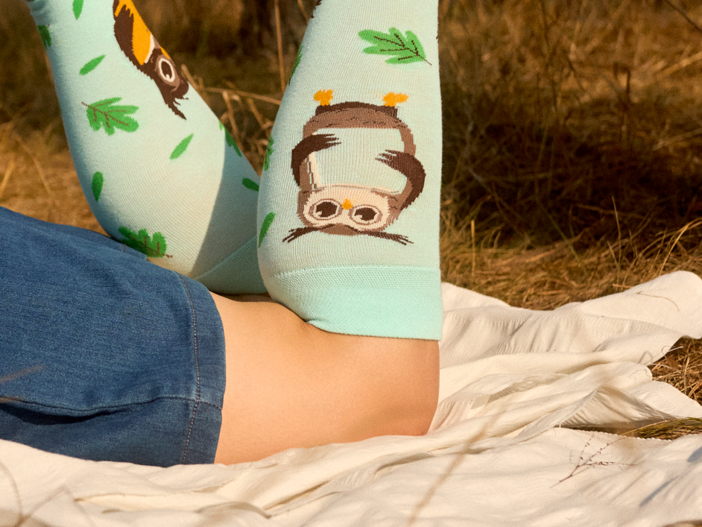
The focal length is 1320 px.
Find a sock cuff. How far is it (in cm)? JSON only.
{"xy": [364, 299], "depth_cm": 85.6}
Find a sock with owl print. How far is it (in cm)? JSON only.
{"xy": [366, 109], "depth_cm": 90.2}
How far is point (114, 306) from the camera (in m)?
0.819
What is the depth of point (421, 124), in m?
0.905
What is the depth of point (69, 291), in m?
0.819
